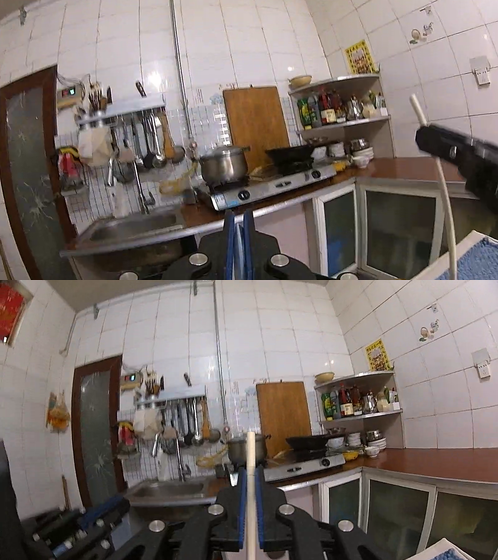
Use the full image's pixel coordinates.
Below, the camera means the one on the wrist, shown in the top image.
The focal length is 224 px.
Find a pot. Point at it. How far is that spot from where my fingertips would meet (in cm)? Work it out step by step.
Where the fingertips would meet: at (237, 220), depth: about 13.1 cm
Pot: at (223, 165), depth: about 108.4 cm
Ahead = object depth - fingertip depth = 108.4 - 13.1 = 95.3 cm
Right of the fingertips: about -6.5 cm
Down from the fingertips: about -2.1 cm
Straight-line distance = sqrt(ahead^2 + right^2 + down^2) = sqrt(95.3^2 + (-6.5)^2 + (-2.1)^2) = 95.5 cm
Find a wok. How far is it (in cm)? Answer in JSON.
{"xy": [292, 154], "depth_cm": 121.5}
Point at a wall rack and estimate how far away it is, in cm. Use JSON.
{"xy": [122, 116], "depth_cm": 122.8}
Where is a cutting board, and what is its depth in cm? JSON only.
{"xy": [256, 120], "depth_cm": 155.3}
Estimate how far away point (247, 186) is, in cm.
103.1
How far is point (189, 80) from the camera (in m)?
1.42
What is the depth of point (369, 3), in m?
1.17
